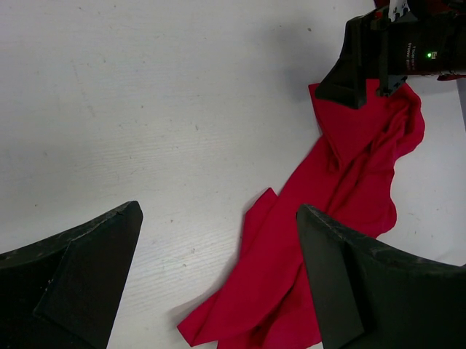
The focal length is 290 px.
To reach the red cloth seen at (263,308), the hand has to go right.
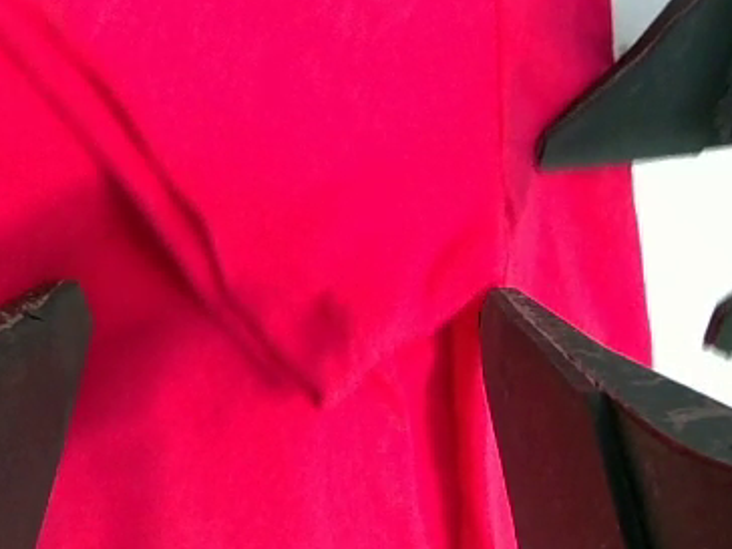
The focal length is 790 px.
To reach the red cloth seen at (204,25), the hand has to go left.
